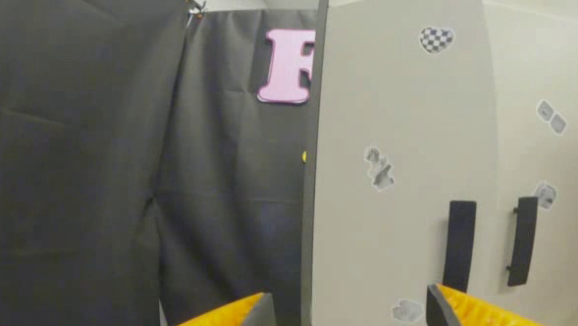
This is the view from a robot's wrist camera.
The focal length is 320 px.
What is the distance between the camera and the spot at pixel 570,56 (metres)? 0.340 m
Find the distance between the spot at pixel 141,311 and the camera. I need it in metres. 0.873 m
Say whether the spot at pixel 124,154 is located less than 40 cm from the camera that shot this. No
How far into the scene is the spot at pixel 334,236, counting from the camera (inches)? 18.0 in
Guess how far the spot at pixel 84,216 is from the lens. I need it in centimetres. 77.1 cm
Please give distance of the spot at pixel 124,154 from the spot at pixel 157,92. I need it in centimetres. 30.2 cm
